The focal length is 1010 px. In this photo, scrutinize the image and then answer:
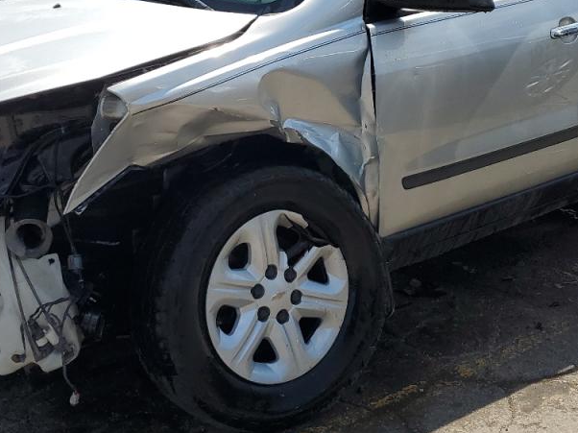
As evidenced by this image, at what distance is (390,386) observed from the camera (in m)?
3.57

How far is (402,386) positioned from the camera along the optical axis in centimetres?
356

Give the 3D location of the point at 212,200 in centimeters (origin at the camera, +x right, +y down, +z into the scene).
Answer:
(-22, -5, 297)

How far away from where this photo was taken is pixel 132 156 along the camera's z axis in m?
2.86

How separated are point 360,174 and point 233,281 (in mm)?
580

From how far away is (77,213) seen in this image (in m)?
3.00

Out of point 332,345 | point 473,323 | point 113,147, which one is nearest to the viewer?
point 113,147

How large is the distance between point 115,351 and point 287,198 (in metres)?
1.06

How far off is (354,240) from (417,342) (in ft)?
2.56

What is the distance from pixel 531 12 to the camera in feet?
12.2

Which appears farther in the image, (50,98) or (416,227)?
(416,227)

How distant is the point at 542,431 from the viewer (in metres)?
3.27

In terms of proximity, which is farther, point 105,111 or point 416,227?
point 416,227

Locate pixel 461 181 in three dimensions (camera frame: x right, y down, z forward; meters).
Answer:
(0.62, -0.13, 3.66)

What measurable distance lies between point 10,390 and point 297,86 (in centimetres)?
150

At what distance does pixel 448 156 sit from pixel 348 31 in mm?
623

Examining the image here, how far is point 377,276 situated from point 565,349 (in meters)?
0.92

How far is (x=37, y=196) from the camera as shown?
2968 millimetres

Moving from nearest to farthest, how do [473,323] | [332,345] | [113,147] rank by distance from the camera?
[113,147], [332,345], [473,323]

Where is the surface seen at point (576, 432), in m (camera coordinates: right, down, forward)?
(0.91, 0.68, 3.26)

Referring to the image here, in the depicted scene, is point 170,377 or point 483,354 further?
point 483,354

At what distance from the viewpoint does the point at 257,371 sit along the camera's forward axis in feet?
10.5

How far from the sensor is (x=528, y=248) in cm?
481
